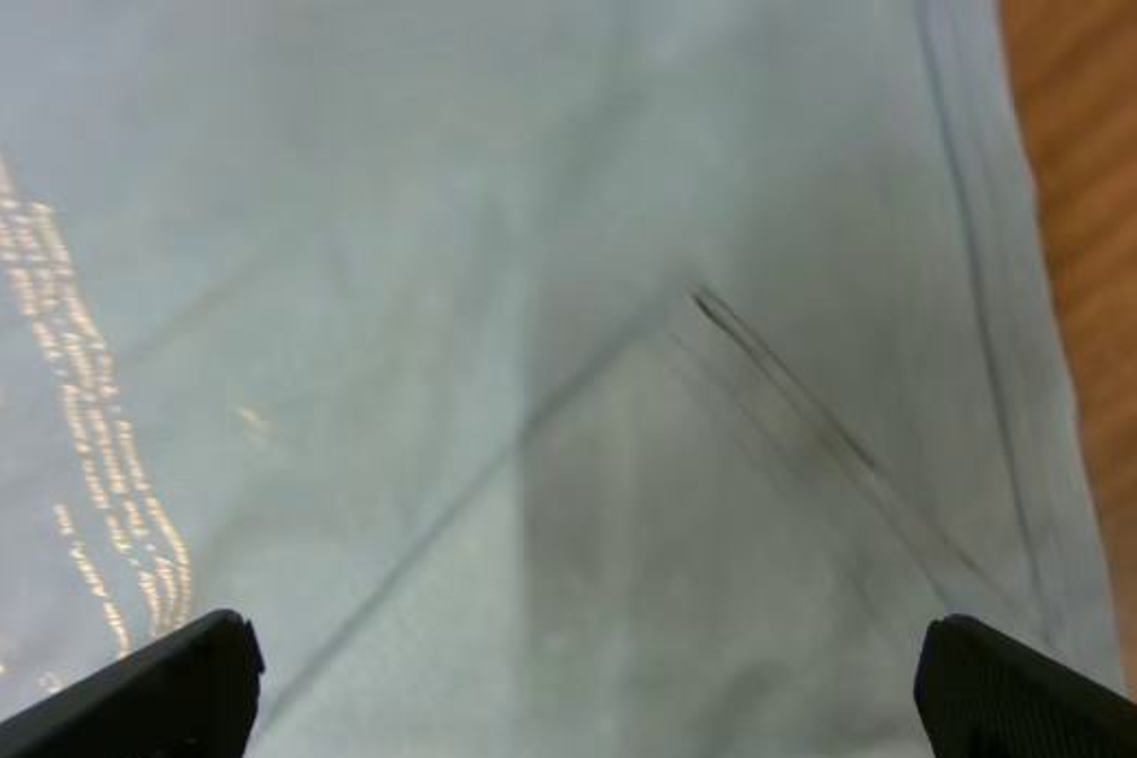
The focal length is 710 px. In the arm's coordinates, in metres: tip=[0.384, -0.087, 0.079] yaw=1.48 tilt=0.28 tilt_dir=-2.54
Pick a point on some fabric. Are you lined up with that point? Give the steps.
Fabric: pixel (303, 228)
Where the gripper would land: (653, 455)
Error right in the picture: about -0.095 m
Error up in the picture: about 0.057 m
Picture right, in the arm's axes = (cos(yaw), sin(yaw)) = (cos(1.48), sin(1.48)) = (0.091, 0.996)
Picture up, in the arm's axes = (-sin(yaw), cos(yaw)) = (-0.996, 0.091)
Move = error right * picture right + error up * picture up = -0.095 * (0.091, 0.996) + 0.057 * (-0.996, 0.091) = (-0.065, -0.089) m
Goal = tip + move = (0.384, -0.087) + (-0.065, -0.089) = (0.319, -0.176) m
Length of the move = sqrt((-0.065)^2 + (-0.089)^2) = 0.110 m
Lined up (within 0.02 m)? 0.110 >= 0.02, so no
